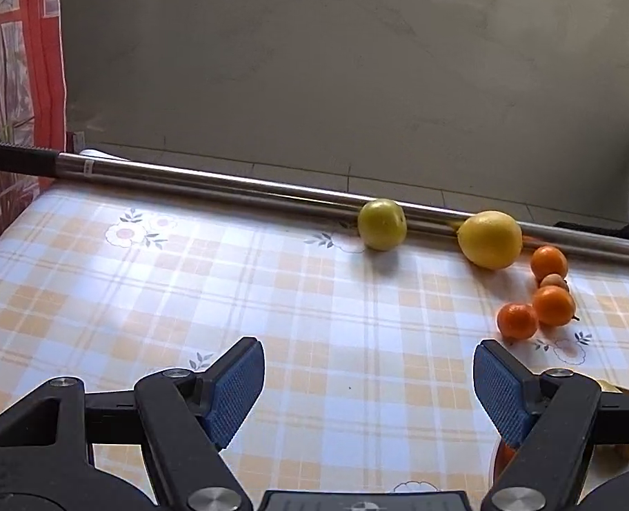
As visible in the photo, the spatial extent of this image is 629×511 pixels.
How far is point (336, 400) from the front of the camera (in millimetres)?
344

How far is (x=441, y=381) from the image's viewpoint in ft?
1.200

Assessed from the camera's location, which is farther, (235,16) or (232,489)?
(235,16)

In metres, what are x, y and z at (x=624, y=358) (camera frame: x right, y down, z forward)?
(0.275, 0.098, 0.398)

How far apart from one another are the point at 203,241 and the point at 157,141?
1.223 metres

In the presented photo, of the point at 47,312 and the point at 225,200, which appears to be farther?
the point at 225,200

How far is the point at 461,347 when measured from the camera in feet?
1.302

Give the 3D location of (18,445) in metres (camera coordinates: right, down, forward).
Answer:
(-0.053, 0.034, 0.076)

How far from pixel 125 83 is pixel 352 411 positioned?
1416mm

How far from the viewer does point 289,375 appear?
356 mm

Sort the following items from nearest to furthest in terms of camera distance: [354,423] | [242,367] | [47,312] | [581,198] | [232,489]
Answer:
[232,489]
[242,367]
[354,423]
[47,312]
[581,198]

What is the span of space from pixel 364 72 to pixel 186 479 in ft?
4.744

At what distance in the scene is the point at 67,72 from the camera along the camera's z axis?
1.429 metres

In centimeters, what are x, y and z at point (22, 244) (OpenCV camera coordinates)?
(-26.9, -0.7, 42.1)

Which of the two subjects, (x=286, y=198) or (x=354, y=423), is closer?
(x=354, y=423)

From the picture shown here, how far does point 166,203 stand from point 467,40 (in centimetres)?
112.7

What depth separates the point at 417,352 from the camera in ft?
1.274

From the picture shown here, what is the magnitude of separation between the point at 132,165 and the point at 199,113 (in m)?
1.057

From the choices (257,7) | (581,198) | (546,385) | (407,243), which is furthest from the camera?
(581,198)

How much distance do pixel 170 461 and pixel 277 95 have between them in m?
1.473

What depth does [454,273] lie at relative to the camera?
47.4cm

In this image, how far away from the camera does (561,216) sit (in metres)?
1.579

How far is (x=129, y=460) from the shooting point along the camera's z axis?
276 mm
